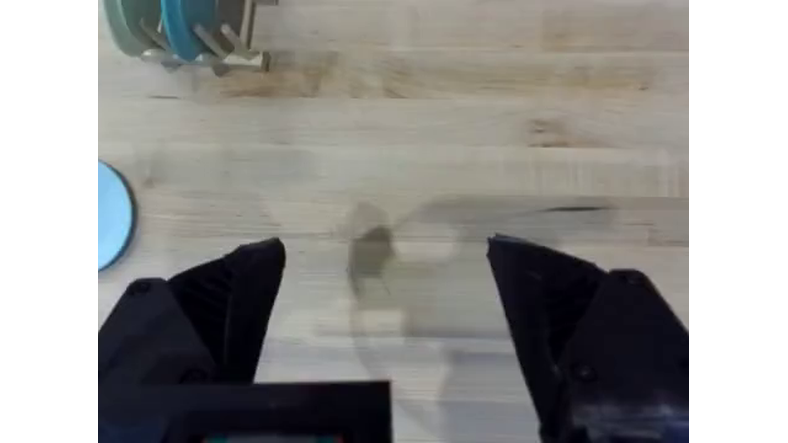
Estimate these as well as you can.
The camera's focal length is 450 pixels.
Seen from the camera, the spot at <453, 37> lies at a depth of 42.9 centimeters.
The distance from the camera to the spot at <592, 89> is 42.5 centimeters.
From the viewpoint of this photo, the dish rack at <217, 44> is 39.4 centimeters away.
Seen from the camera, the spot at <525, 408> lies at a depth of 41.8 centimeters.
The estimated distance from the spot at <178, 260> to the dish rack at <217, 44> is 20.3 centimeters.
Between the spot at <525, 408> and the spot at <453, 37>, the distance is 35.3 centimeters.
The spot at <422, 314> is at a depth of 42.1 centimeters.
